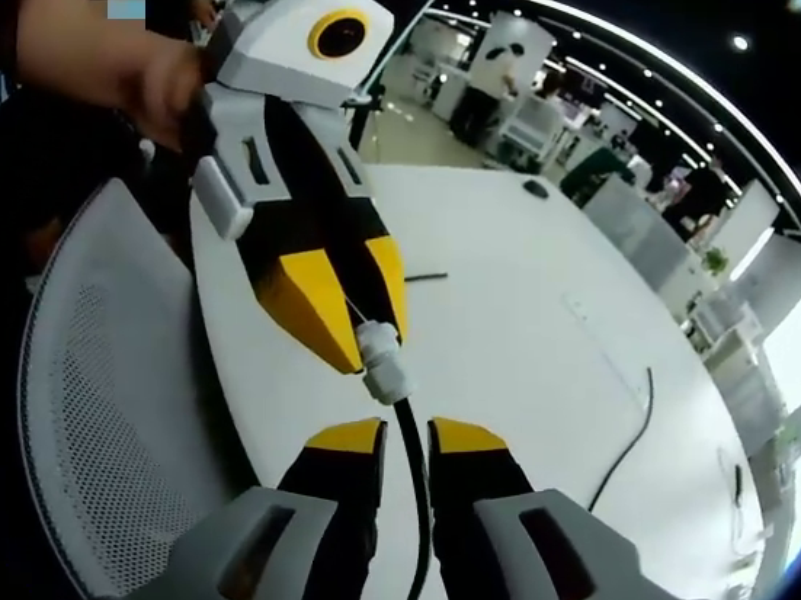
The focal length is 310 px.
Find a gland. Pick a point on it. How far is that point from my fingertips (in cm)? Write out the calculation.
Where the fingertips would meet: pixel (404, 411), depth ≈ 12.5 cm
Gland: pixel (385, 363), depth ≈ 11.0 cm
Ahead = object depth - fingertip depth = 11.0 - 12.5 = -1.5 cm
Right of the fingertips ≈ -0.8 cm
Down from the fingertips ≈ -2.8 cm
Distance = sqrt(ahead^2 + right^2 + down^2) = sqrt((-1.5)^2 + (-0.8)^2 + (-2.8)^2) = 3.3 cm
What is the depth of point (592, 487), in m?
0.277
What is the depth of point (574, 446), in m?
0.322
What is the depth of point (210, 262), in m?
0.340
